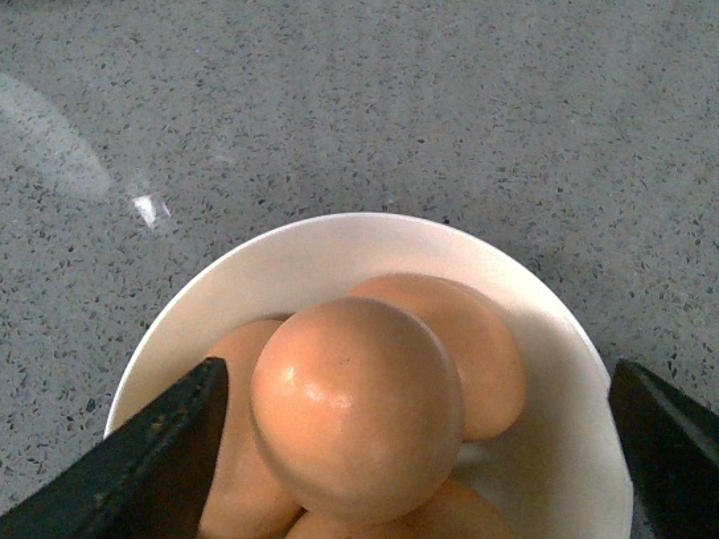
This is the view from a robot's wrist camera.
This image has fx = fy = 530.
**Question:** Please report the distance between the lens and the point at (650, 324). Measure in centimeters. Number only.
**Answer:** 18.0

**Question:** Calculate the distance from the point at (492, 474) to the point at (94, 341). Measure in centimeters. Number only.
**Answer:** 13.7

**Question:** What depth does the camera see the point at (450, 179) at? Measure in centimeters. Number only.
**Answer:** 21.4

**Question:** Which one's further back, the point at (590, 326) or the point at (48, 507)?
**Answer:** point at (590, 326)

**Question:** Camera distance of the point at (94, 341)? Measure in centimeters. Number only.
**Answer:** 18.1

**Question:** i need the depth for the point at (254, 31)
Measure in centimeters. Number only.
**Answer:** 26.8

